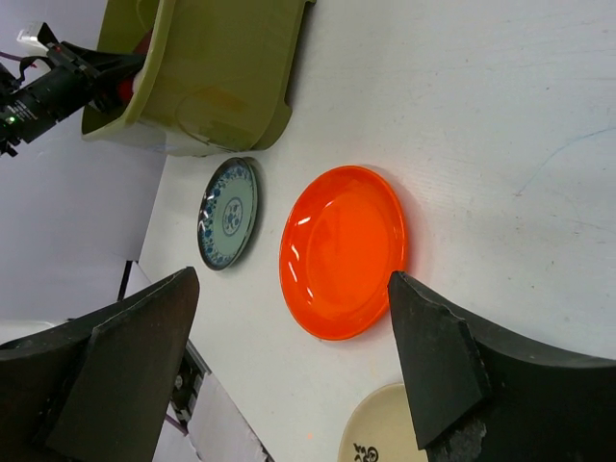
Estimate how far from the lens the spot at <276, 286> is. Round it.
approximately 16 in

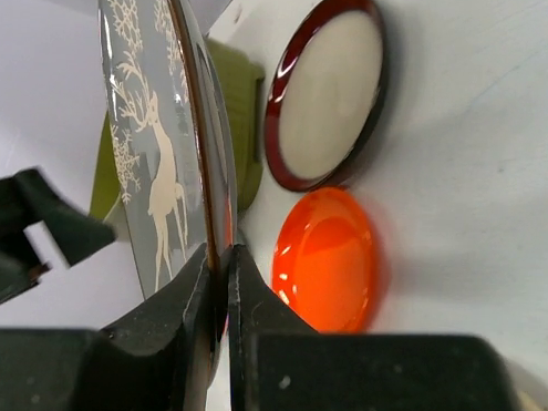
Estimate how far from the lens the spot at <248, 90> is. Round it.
approximately 22 in

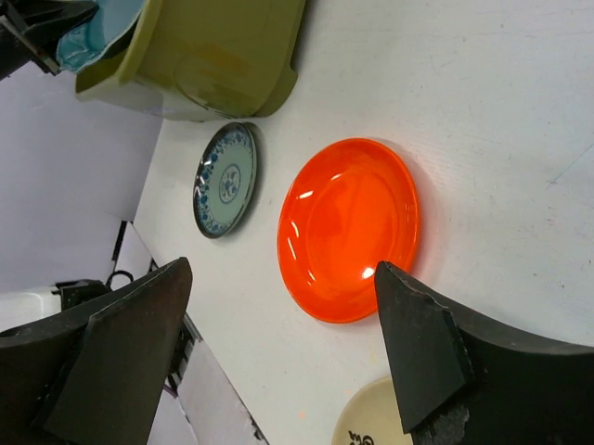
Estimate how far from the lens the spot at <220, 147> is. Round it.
approximately 20 in

